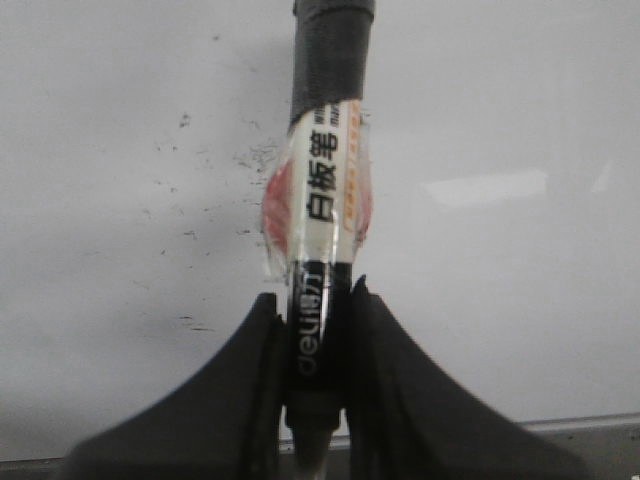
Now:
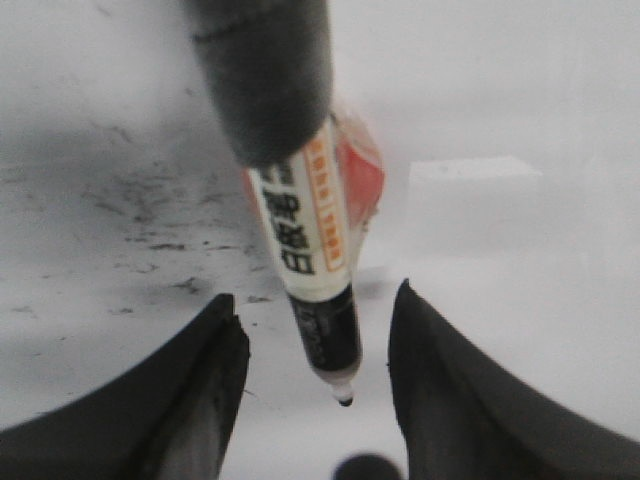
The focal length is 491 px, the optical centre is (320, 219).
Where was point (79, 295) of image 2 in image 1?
[222, 222]
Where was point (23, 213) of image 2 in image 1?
[202, 169]
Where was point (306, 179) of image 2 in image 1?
[346, 127]
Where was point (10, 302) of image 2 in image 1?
[184, 229]
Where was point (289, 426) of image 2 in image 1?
hidden
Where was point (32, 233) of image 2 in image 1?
[205, 181]
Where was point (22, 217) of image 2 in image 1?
[201, 172]
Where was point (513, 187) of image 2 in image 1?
[452, 137]
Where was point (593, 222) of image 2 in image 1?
[500, 155]
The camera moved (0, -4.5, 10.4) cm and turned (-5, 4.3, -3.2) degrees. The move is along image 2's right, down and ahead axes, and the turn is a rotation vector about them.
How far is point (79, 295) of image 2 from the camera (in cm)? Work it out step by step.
Same point in image 1: (222, 222)
Lens distortion: small
Corrected for the turn = (222, 222) rotated by (5, -4.3, 3.2) degrees = (184, 172)
Shift in y = 172 - 295 = -123 px
Pixels from centre = 172 - 219 = -47 px
Depth = (focal length × move down - pixels from centre × move ahead) / shift = (491 × (-4.5) - (-47) × 10.4) / (-123) = (-2209.5 - (-488.8)) / (-123) = -1720.7 / (-123) = 14.0 cm
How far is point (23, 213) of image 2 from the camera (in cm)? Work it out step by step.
Same point in image 1: (202, 169)
Lens distortion: small
Corrected for the turn = (202, 169) rotated by (5, -4.3, 3.2) degrees = (165, 116)
Shift in x = 165 - 23 = 142 px
Pixels from centre = 165 - 320 = -155 px
Depth = (focal length × move right - pixels from centre × move ahead) / shift = (491 × 0 - (-155) × 10.4) / 142 = (0 - (-1612)) / 142 = 1612 / 142 = 11.4 cm
